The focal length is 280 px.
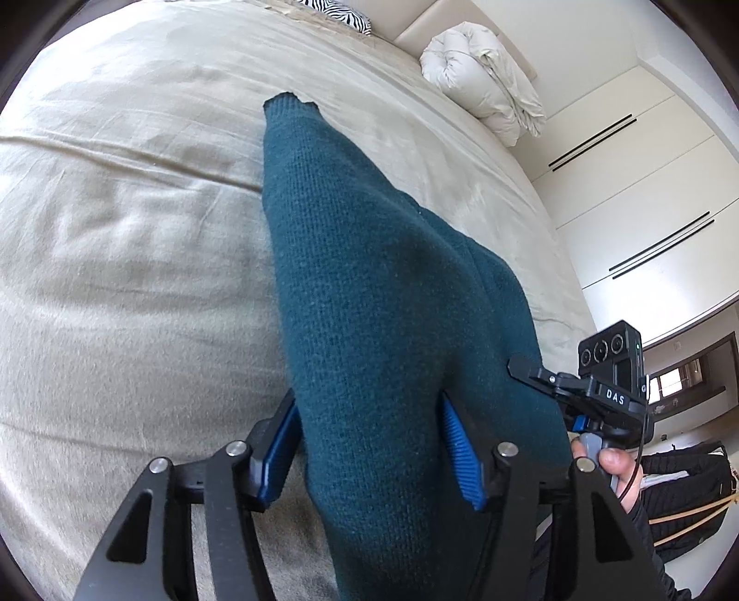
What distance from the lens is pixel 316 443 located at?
85 mm

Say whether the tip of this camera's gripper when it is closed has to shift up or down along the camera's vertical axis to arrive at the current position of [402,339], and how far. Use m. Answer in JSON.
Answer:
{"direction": "up", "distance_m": 0.027}

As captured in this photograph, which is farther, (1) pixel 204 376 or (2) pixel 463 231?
(2) pixel 463 231

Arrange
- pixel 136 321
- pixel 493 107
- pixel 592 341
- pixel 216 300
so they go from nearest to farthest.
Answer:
1. pixel 136 321
2. pixel 216 300
3. pixel 592 341
4. pixel 493 107

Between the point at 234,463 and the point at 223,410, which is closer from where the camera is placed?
the point at 234,463

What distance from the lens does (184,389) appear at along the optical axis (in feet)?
0.30

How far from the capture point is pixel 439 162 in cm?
39.1

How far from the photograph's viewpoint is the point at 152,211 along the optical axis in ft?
0.34

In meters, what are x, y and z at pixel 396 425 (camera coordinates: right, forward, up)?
(0.009, 0.087, -0.035)

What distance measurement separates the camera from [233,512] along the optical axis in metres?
0.05

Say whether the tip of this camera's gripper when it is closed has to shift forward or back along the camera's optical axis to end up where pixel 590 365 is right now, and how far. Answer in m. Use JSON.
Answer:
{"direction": "forward", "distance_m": 0.126}

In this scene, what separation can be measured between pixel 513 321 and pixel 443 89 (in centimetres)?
131.3

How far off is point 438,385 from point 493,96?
4.941 ft

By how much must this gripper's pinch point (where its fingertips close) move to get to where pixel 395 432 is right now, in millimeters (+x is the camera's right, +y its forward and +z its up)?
(9, -45, -2)

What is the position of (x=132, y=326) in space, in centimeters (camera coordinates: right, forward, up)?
(-9.6, 8.5, -0.3)

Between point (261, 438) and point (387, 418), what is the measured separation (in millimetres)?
41

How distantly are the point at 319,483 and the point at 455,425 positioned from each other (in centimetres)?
5.1

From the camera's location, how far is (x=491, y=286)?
21.9 cm

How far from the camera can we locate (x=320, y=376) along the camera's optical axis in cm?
8.9

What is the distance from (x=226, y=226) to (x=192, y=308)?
1.95 inches

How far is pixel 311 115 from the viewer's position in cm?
14.2

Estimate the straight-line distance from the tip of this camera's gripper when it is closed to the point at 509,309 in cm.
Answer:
15.9

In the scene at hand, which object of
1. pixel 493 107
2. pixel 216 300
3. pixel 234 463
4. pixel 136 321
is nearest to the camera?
pixel 234 463

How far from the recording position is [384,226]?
4.60 inches

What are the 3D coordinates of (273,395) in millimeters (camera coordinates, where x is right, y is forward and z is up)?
(-42, 117, -34)

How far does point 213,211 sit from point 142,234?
4.1 centimetres

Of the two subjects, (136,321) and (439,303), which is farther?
(439,303)
